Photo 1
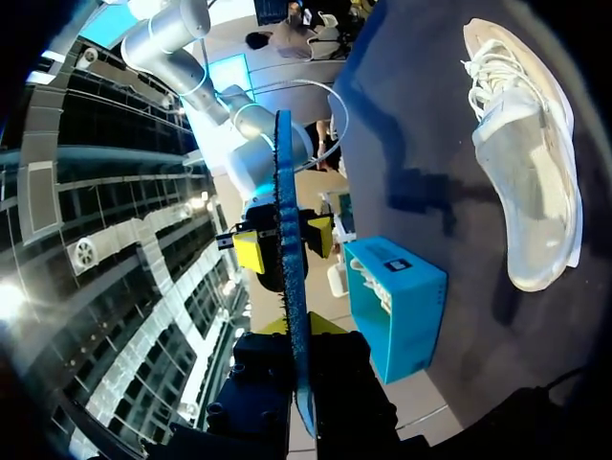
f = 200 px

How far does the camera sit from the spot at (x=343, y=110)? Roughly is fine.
Roughly 0.7 m
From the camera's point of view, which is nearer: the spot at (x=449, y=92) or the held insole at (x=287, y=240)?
The held insole at (x=287, y=240)
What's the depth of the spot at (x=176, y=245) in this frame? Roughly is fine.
Roughly 4.9 m
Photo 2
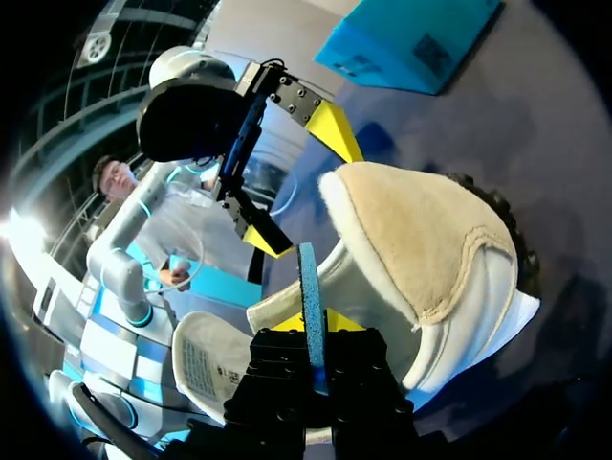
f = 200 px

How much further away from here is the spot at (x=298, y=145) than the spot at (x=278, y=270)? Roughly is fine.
Roughly 1.2 m
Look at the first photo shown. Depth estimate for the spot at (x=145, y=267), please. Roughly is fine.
Roughly 3.6 m
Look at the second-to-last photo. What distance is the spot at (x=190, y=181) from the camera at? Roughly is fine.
Roughly 6.0 m
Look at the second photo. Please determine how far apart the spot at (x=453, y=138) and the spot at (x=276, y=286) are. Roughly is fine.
Roughly 0.5 m
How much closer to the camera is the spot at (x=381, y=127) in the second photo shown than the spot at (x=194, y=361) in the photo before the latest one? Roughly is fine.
3.9 m
